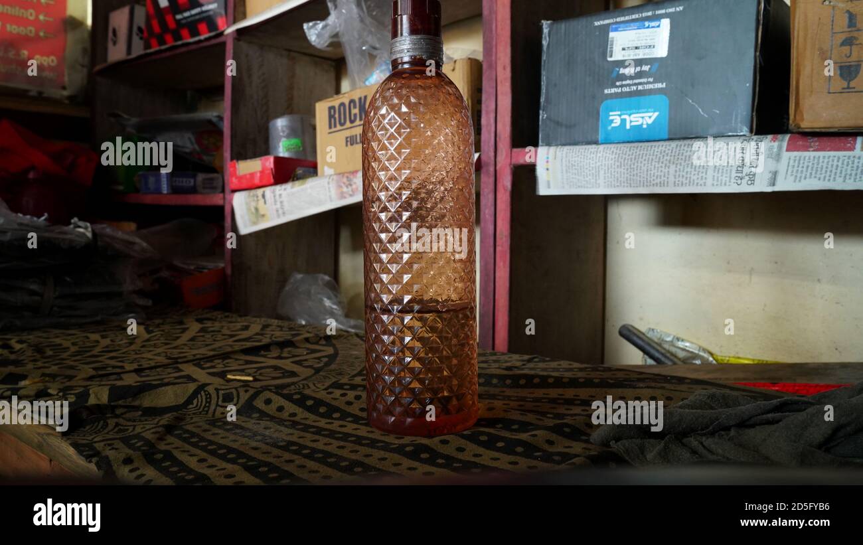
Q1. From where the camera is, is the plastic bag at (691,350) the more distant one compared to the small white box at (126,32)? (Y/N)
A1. N

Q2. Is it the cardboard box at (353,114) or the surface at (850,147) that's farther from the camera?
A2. the cardboard box at (353,114)

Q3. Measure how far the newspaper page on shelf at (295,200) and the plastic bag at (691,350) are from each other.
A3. ~0.60 metres

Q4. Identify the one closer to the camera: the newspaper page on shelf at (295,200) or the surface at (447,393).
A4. the surface at (447,393)

